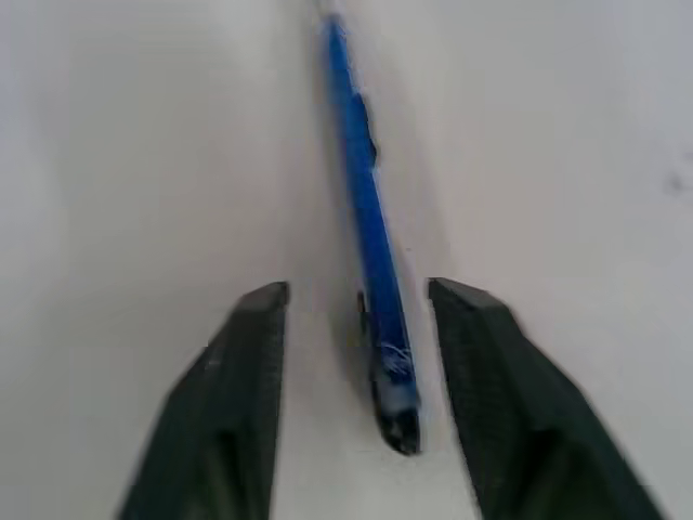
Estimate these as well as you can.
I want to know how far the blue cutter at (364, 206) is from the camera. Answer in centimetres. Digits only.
10.0
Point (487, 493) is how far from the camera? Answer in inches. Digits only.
2.7
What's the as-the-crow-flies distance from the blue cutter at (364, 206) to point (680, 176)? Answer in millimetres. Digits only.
105
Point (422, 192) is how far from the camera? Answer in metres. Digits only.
0.114
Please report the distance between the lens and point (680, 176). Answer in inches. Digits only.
5.1
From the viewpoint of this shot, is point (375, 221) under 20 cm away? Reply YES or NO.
YES
